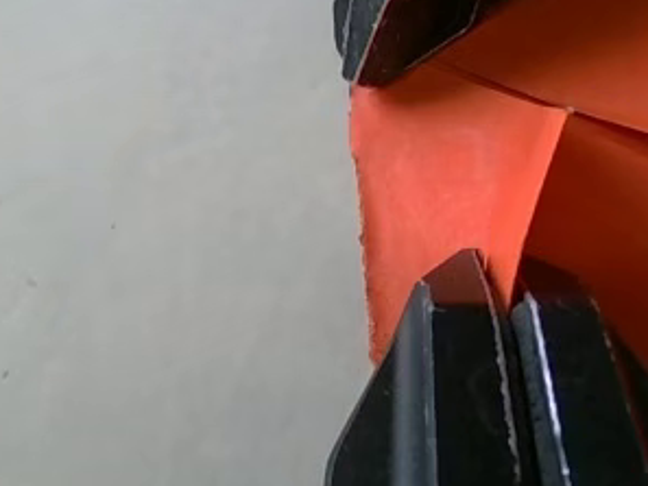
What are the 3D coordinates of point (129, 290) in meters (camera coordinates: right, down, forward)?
(-0.030, 0.007, 0.138)

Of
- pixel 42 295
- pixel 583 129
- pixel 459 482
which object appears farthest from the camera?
pixel 42 295

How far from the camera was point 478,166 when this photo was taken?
10.5 centimetres

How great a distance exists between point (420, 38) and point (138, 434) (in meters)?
0.068

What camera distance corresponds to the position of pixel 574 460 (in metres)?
0.061

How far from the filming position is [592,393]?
0.216ft

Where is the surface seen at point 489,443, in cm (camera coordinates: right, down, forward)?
(1.2, 1.5, 6.3)

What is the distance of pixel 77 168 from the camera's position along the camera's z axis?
15.7 centimetres

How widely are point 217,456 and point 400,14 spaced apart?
0.062 meters

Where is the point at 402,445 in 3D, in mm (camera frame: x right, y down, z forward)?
(6, 15, 65)

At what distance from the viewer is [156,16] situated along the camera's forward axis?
0.164m

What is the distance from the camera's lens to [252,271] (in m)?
0.126

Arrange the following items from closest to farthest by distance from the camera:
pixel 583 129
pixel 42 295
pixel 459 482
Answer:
pixel 459 482 < pixel 583 129 < pixel 42 295

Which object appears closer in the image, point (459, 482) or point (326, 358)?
point (459, 482)

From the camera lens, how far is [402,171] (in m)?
0.111

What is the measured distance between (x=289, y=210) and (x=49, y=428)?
0.049 meters

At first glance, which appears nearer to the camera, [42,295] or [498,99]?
[498,99]

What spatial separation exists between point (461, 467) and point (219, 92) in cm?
9.9

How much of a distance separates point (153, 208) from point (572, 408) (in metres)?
0.093

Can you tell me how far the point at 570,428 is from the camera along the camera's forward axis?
0.207 feet

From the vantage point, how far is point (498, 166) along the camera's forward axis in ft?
0.337

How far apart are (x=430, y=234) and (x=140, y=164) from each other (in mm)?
64

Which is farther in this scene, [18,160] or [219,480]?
[18,160]
